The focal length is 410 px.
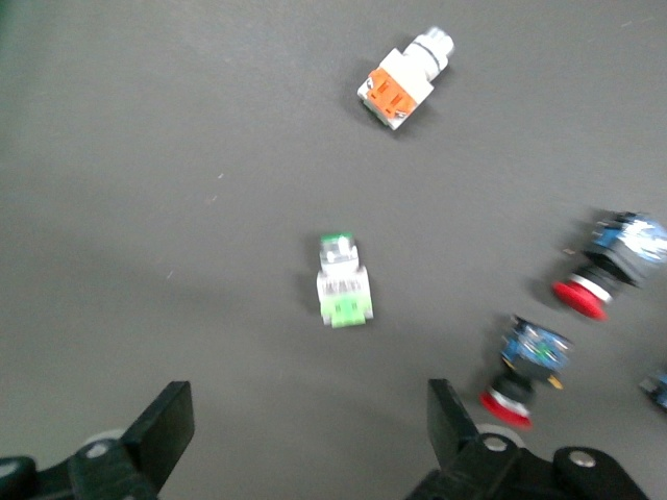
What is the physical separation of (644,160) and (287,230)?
270 millimetres

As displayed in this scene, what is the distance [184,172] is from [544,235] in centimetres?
27.4

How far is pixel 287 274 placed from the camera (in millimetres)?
311

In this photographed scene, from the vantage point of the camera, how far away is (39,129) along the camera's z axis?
0.959 feet

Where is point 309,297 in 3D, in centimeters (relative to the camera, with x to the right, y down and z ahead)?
(-2.1, 3.3, 31.4)

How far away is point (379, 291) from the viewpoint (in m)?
0.313

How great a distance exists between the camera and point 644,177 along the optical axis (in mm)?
298

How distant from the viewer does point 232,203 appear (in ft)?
0.990

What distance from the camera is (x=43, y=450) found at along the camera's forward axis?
1.104ft

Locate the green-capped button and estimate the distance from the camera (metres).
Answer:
[342,284], 0.283 metres

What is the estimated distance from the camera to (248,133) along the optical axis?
0.293 metres

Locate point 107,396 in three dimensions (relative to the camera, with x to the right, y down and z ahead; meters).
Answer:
(-0.187, 0.116, 0.328)

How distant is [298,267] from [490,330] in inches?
6.27

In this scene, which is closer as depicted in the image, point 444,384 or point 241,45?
point 444,384

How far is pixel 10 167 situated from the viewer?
0.297 m

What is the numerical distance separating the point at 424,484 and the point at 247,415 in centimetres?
27.7

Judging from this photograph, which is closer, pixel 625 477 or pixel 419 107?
pixel 625 477

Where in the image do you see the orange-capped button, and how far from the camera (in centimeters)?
(408, 77), 26.1 centimeters

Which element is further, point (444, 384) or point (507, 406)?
point (507, 406)

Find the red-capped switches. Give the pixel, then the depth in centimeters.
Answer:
(526,366), 29.2 centimeters
